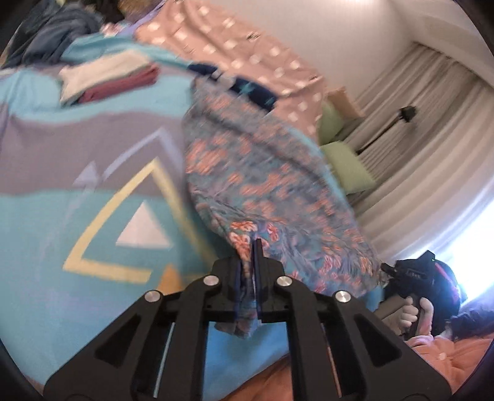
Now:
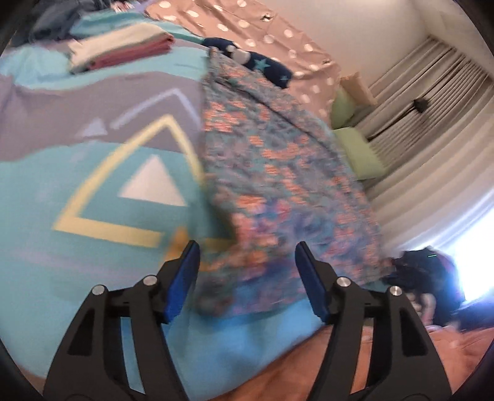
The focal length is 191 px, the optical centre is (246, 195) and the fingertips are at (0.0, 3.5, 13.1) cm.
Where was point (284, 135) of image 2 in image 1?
[264, 168]
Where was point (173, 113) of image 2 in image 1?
[158, 158]
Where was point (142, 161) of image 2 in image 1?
[132, 208]
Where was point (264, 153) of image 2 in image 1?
[242, 191]
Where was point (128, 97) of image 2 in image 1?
[117, 139]
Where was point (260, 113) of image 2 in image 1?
[241, 147]
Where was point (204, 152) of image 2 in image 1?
[191, 188]
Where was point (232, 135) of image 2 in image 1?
[212, 176]
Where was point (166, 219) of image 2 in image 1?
[154, 258]
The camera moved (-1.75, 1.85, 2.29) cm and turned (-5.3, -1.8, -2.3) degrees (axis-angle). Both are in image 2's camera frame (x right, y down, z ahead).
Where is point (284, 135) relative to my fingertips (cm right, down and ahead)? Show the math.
Match in image 1: (264, 168)
Lens distortion: too large to triangulate
Depth by eye ≈ 27.4 cm
Right of the camera ≈ 5.7 cm
Down from the camera ≈ -9.1 cm
From the fingertips = (right, down, depth) − fingertips = (5.7, -9.1, 27.4) − (0.0, 3.5, 13.1) = (5.7, -12.6, 14.3) cm
Between the fingers? no
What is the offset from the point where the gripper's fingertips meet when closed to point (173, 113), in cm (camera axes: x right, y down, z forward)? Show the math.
Match in image 1: (158, 158)
Lens distortion: too large to triangulate
Depth by eye ≈ 17.1 cm
Right of the camera ≈ -7.4 cm
Down from the camera ≈ -8.4 cm
From the fingertips = (right, down, depth) − fingertips = (-7.4, -8.4, 17.1) − (0.0, 3.5, 13.1) = (-7.4, -11.9, 4.0) cm
Between the fingers? no
